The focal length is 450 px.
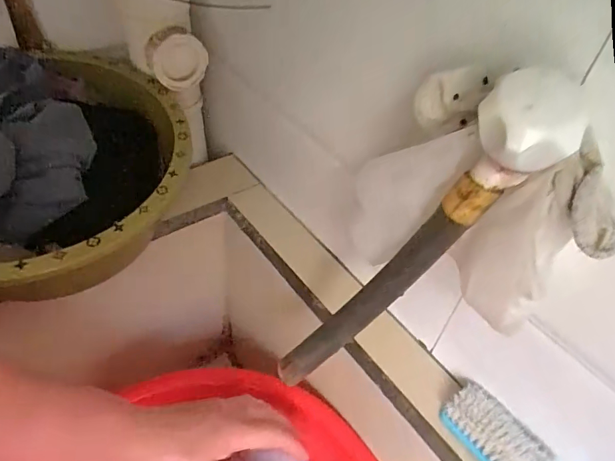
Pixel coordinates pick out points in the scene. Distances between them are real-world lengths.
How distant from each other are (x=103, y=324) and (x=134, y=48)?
36.9 centimetres

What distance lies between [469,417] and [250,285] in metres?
0.29

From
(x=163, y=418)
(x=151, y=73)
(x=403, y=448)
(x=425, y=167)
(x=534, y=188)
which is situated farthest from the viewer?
(x=151, y=73)

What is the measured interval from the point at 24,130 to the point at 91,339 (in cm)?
26.4

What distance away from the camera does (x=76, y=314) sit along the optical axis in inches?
20.40

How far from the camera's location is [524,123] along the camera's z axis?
7.62 inches

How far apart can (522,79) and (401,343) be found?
289 mm

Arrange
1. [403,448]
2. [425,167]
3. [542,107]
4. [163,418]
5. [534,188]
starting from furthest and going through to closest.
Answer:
1. [403,448]
2. [163,418]
3. [425,167]
4. [534,188]
5. [542,107]

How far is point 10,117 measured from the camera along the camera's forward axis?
0.40 meters

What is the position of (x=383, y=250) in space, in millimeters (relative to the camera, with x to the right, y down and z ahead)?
(53, 14, 311)

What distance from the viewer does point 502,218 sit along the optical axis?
25.0cm

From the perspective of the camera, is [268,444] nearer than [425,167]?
No

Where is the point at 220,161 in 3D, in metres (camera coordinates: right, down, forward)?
(-0.120, -0.095, 0.616)

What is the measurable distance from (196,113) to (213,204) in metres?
0.13

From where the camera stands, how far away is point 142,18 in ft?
1.68

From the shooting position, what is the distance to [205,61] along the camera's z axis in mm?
494

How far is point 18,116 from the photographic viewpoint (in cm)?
40.1

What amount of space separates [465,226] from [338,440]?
0.991 feet

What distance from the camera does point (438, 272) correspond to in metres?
0.43

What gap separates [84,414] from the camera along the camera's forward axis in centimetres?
32.6

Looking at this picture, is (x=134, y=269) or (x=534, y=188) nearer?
(x=534, y=188)

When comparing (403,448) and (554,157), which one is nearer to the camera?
(554,157)

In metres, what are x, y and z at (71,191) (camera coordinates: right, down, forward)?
(-0.211, -0.035, 0.398)
